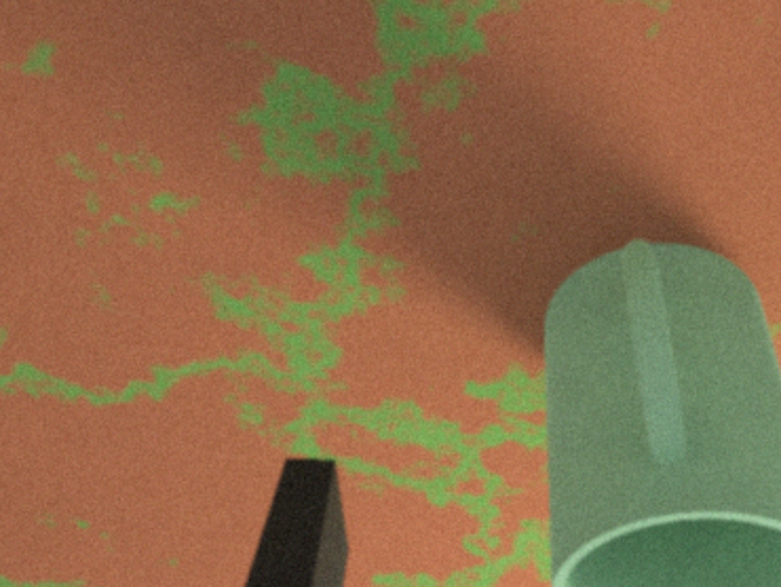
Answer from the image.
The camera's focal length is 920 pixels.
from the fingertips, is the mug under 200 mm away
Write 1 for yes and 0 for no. 1
